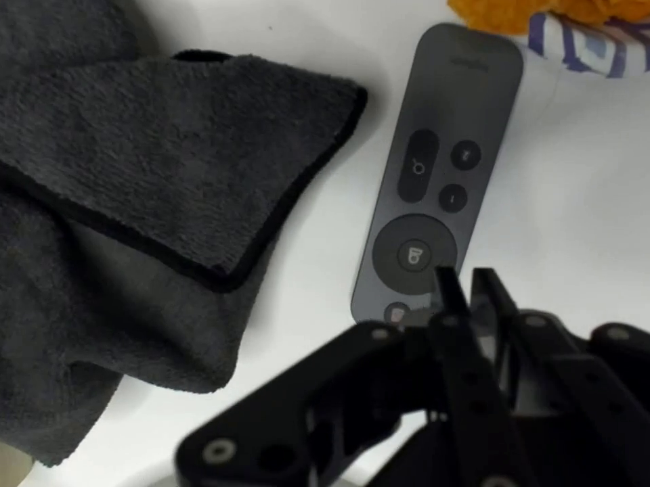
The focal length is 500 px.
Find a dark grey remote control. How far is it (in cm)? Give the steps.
Location: (439, 172)
Edge pixels: (385, 167), (485, 193)
Apparent size = √((485 − 385)² + (193 − 167)²) = 103 px
Real size ≈ 4.7 cm
Depth = focal length × real size ÷ apparent size = 500 × 4.7 ÷ 103 = 22.8 cm
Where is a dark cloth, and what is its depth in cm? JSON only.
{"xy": [159, 155], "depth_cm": 18.4}
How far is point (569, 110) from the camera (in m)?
0.22
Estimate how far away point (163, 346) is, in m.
0.20
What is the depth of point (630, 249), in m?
0.24
